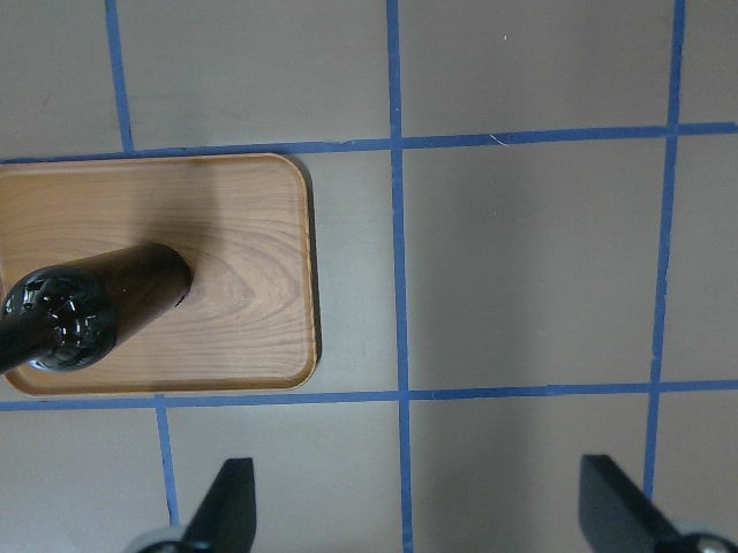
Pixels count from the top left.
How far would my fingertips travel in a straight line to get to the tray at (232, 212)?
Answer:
My estimate: 15.0 inches.
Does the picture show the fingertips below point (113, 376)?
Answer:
Yes.
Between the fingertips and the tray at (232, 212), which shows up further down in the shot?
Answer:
The fingertips are further down in the shot.
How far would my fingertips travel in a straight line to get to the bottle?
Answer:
My estimate: 10.8 inches.
